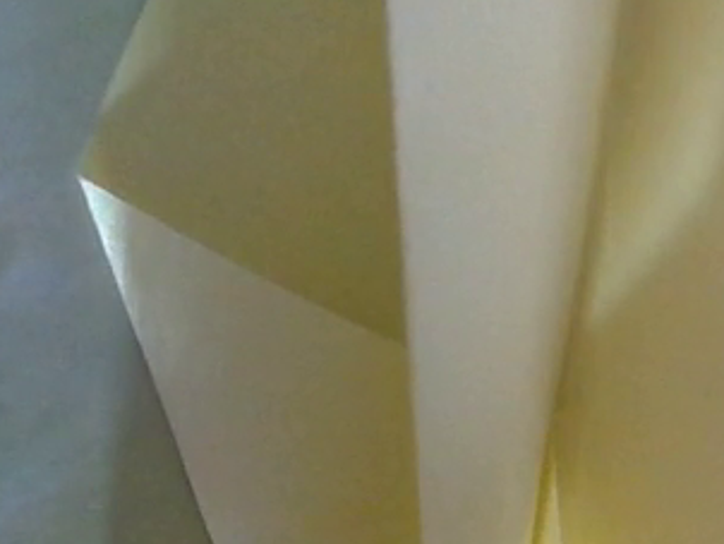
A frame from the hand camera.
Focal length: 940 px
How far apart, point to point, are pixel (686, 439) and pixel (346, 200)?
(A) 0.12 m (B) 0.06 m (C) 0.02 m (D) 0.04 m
D

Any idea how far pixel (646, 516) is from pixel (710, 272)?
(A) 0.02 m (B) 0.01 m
A

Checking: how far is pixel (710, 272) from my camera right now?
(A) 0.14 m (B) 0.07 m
B

